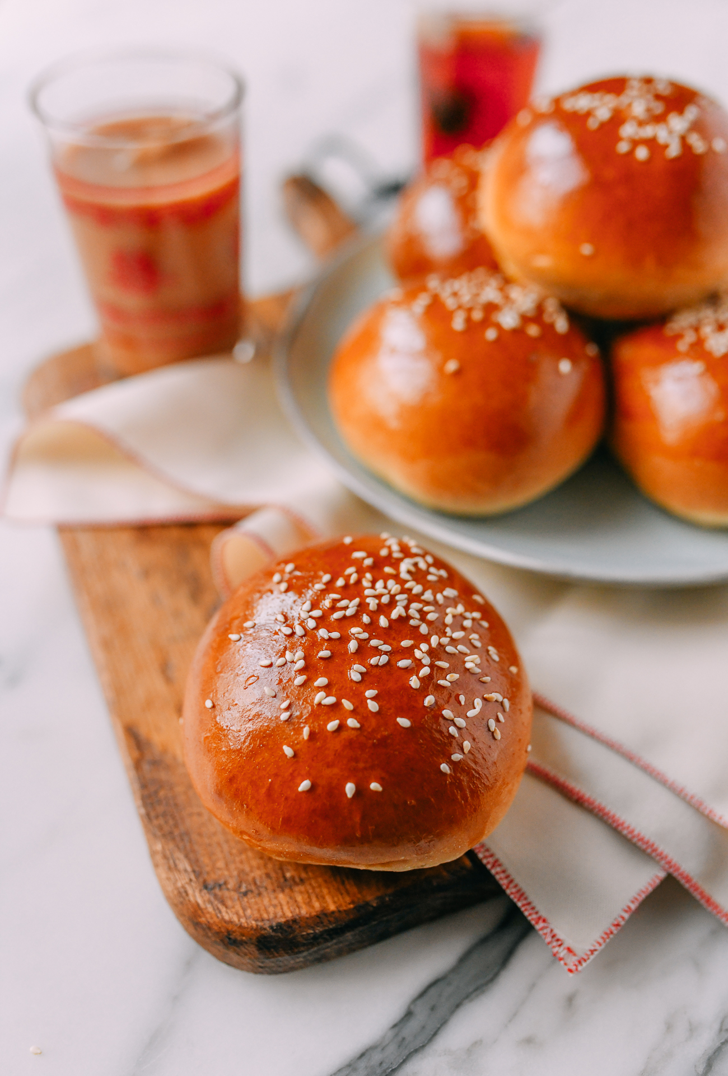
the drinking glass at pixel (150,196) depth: 47.7 cm
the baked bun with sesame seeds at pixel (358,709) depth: 35.9 cm
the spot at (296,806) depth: 35.4 cm
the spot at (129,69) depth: 51.4 cm
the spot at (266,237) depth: 63.4 cm
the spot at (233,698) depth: 36.7 cm
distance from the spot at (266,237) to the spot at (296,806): 34.9 cm
